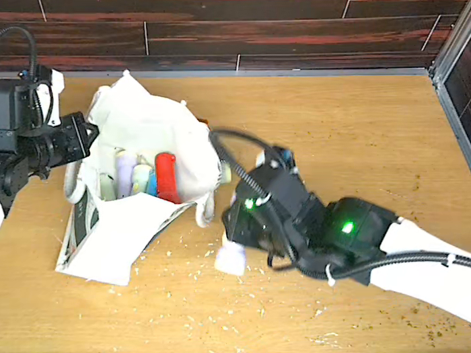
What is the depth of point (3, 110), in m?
0.579
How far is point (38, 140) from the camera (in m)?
0.651
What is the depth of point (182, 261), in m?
0.917
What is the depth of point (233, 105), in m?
1.157
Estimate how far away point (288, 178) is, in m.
0.558
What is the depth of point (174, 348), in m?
0.831
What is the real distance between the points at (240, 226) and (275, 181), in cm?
13.7
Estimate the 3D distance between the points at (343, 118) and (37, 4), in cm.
73.5
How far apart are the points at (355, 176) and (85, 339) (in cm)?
62.3
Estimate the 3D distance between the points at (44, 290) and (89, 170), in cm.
29.8
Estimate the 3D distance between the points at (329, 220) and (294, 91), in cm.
68.0
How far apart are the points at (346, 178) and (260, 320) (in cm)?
36.3
